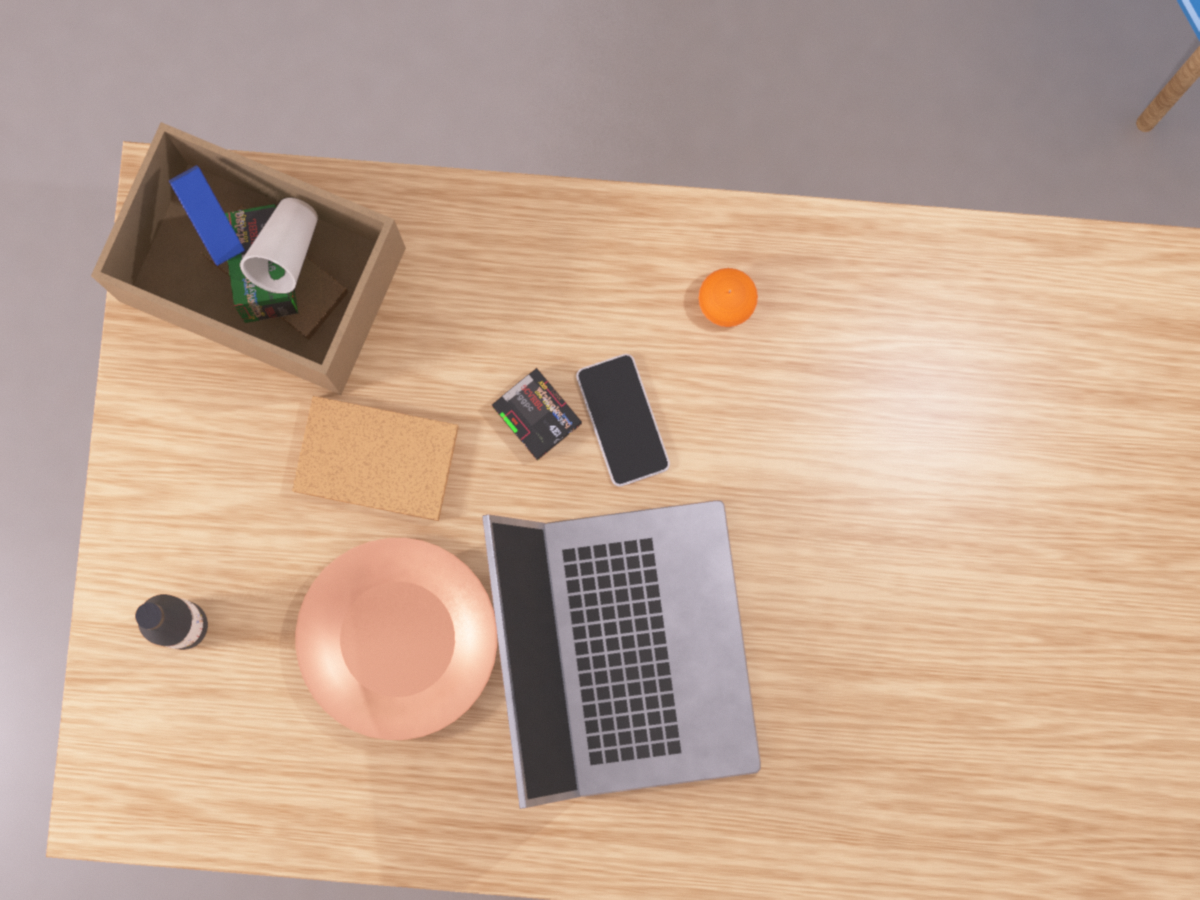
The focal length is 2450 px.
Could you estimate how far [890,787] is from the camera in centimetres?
296.2

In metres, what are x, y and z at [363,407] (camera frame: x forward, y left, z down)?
(2.998, 0.289, -0.052)

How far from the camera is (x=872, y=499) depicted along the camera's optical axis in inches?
118.25

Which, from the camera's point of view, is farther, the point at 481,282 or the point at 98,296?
the point at 98,296

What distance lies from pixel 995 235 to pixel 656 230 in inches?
16.56

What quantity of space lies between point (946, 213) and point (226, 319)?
2.958ft

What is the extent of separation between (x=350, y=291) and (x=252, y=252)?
19.3 centimetres

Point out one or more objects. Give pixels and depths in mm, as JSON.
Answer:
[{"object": "block", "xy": [206, 215], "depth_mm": 2889}]

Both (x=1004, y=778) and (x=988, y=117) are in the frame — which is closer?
(x=1004, y=778)

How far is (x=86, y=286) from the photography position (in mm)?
3689

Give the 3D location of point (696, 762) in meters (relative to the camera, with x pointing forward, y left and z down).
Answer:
(2.954, -0.116, 0.377)

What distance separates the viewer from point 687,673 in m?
2.967

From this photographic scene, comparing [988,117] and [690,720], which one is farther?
[988,117]

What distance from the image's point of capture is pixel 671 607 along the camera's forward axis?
2.977m

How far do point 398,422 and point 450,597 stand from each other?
0.223 metres

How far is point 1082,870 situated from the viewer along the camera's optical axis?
2.950 m

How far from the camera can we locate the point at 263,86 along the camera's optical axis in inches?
146.64

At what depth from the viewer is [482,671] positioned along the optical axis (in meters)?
2.959
